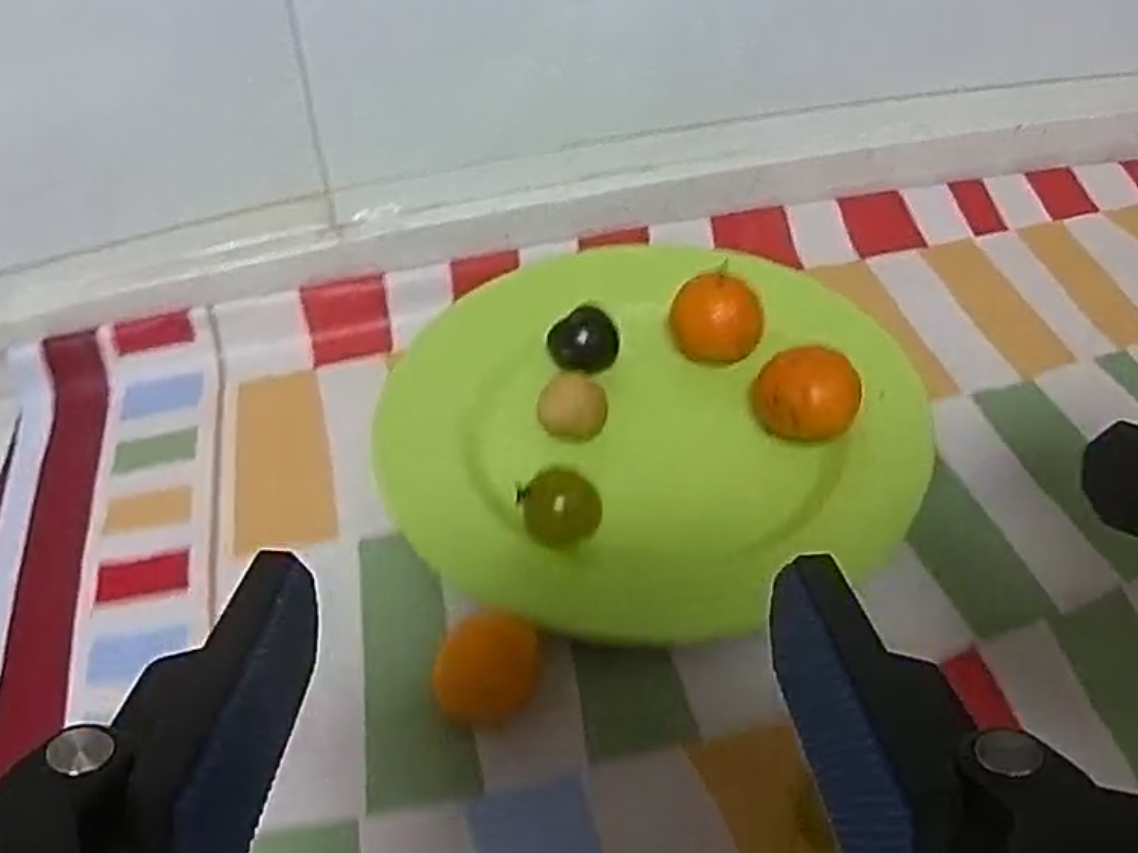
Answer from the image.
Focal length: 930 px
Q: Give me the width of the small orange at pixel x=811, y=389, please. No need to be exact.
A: 0.04 m
